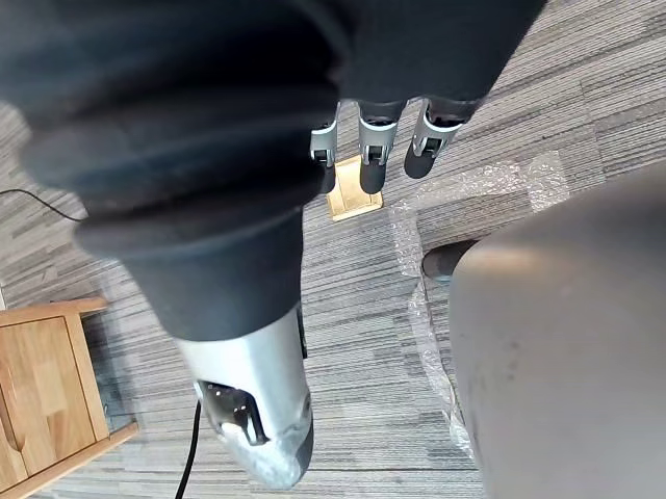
camera range to point column 643, row 464 (cm): 9.5
estimated depth of point column 271, row 274 (cm): 6.4
straight-line distance point column 635, row 406 to point column 303, row 432 (cm): 10.8
point column 514, row 82 camera distance (cm): 52.2
